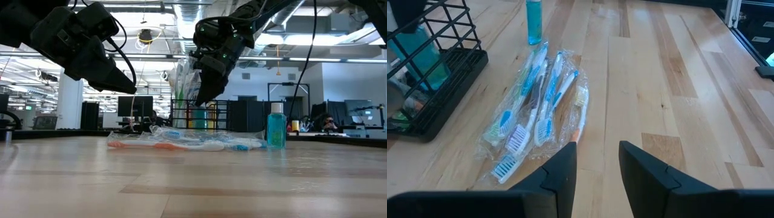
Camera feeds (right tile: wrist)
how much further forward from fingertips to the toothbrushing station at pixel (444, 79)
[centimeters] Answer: ~13.2 centimeters
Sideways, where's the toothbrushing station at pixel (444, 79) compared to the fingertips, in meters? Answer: Left by 0.173 meters
